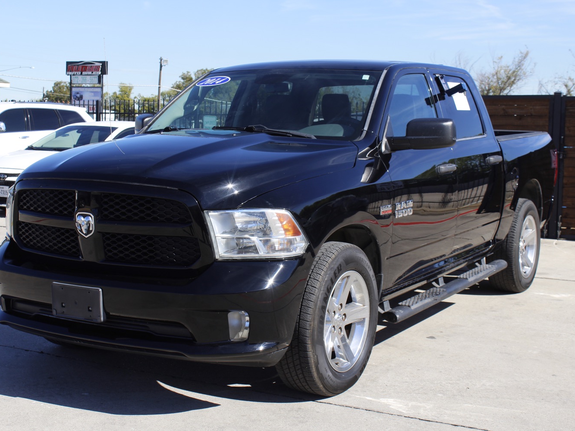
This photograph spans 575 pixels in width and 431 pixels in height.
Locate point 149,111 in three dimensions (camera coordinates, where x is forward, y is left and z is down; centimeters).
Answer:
(2552, 512, -385)

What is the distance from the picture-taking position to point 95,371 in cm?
416

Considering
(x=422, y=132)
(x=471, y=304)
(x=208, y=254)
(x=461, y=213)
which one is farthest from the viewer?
(x=471, y=304)

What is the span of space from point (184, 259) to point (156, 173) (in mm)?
451

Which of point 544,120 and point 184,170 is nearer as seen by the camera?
point 184,170

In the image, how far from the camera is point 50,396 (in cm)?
371

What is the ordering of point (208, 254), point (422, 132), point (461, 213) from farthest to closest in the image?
point (461, 213) → point (422, 132) → point (208, 254)

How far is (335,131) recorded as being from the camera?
171 inches

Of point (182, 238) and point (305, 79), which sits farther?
point (305, 79)

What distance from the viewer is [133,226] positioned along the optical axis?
331 cm

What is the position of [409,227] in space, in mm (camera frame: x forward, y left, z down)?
(4430, -778, 78)

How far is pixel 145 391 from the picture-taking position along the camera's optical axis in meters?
3.84

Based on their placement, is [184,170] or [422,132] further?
[422,132]

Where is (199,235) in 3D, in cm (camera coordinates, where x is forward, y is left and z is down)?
(322, 41, 9)

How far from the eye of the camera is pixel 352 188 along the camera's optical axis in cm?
383

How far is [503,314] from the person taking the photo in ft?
19.3

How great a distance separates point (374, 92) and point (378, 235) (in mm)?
991

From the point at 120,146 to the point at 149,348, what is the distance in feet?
4.22

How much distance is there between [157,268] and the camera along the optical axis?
3305 mm

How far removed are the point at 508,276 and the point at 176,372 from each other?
3.60 meters

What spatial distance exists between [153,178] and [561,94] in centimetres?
817

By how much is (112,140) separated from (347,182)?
1.52 metres

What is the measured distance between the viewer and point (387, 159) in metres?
4.26
